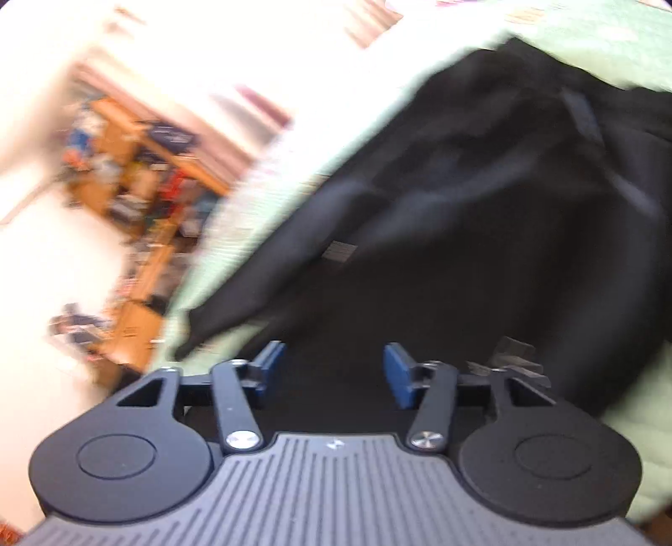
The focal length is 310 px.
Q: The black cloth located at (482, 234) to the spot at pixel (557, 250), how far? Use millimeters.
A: About 58 millimeters, straight-line.
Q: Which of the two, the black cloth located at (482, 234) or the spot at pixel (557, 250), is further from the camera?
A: It's the black cloth located at (482, 234).
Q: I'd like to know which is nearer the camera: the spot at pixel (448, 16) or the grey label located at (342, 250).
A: The grey label located at (342, 250) is closer to the camera.
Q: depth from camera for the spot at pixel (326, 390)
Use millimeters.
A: Looks like 255 millimeters.
